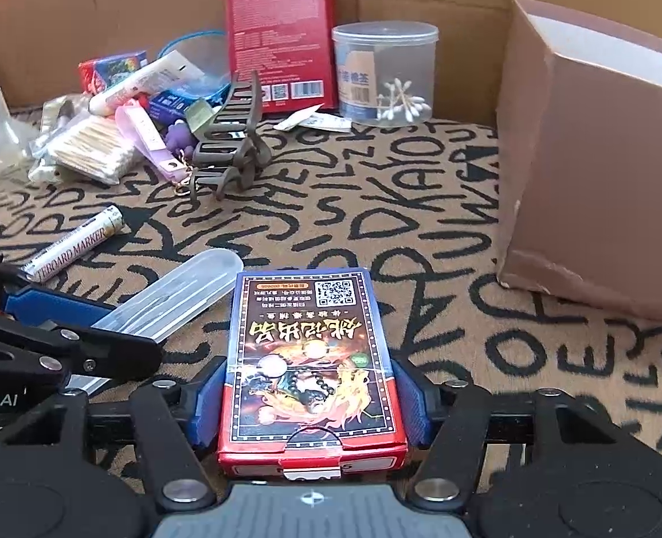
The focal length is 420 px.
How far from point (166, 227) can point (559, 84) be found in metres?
0.229

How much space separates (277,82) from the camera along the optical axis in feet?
1.208

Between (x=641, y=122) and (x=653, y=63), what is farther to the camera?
(x=653, y=63)

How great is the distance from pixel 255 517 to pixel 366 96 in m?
0.337

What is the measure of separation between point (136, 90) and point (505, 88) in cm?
34.1

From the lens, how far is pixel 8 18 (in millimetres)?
444

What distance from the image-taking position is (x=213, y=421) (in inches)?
4.26

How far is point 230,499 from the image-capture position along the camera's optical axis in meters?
0.056

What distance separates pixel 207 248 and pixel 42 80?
0.546 m

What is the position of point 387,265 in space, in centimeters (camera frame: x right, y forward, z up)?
(2.9, 21.9, 0.2)

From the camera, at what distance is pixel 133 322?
0.566 ft

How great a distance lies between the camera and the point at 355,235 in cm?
24.0

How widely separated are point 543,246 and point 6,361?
209 millimetres

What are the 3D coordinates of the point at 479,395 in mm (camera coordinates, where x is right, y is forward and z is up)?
(35, 93, -29)

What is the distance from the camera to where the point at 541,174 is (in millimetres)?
161

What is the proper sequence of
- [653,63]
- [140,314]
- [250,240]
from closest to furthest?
[140,314]
[250,240]
[653,63]

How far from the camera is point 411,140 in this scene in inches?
13.15

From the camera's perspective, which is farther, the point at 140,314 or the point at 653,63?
the point at 653,63

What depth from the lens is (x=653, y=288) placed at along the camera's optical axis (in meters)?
0.170

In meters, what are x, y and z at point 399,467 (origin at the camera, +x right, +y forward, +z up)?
(0.021, 0.116, -0.058)

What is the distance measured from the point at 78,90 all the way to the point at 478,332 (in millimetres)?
611

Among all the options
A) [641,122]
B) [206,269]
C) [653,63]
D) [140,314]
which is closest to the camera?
[641,122]

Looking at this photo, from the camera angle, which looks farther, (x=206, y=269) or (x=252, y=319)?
(x=206, y=269)
